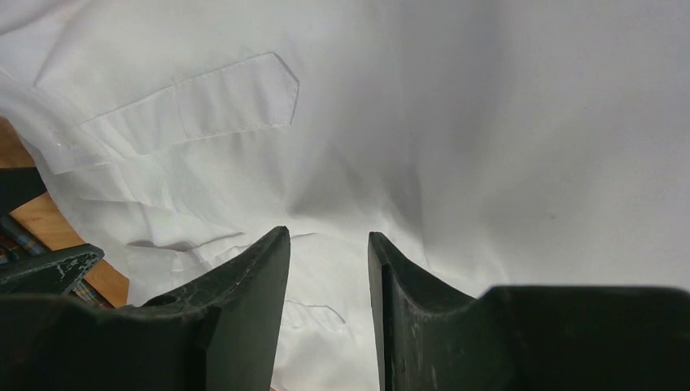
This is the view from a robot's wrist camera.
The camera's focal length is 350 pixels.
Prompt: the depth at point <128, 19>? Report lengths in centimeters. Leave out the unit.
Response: 14.2

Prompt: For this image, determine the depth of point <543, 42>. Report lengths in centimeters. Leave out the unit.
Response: 9.7

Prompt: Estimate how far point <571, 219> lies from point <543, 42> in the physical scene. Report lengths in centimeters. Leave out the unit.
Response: 5.7

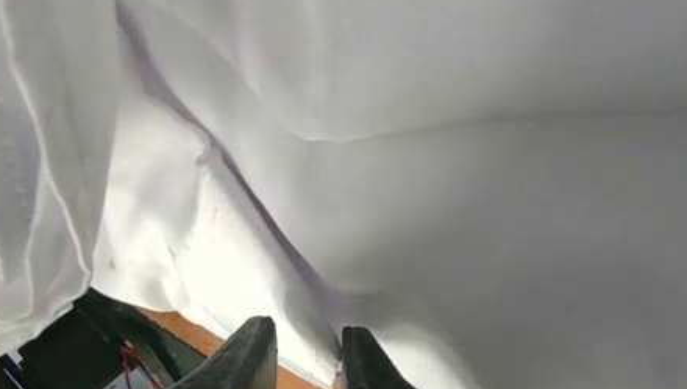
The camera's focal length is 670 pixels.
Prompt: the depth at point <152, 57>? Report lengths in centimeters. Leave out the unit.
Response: 15.4

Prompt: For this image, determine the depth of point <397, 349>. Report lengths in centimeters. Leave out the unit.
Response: 14.4

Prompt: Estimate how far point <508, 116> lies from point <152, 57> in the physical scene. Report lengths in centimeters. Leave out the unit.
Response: 9.0

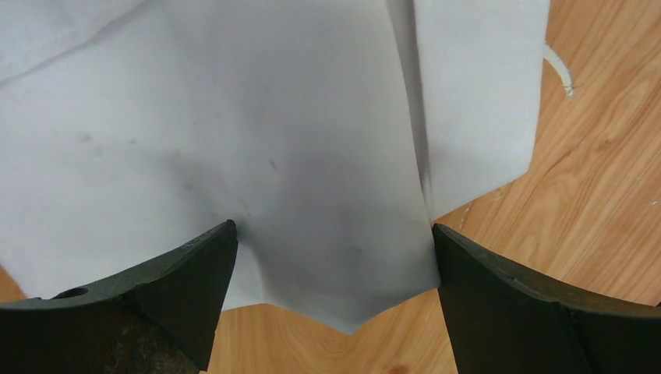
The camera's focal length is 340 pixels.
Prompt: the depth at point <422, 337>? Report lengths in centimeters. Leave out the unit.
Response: 21.5

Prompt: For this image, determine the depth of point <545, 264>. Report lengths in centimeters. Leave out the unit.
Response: 17.8

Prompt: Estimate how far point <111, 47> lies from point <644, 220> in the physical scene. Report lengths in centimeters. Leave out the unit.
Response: 25.5

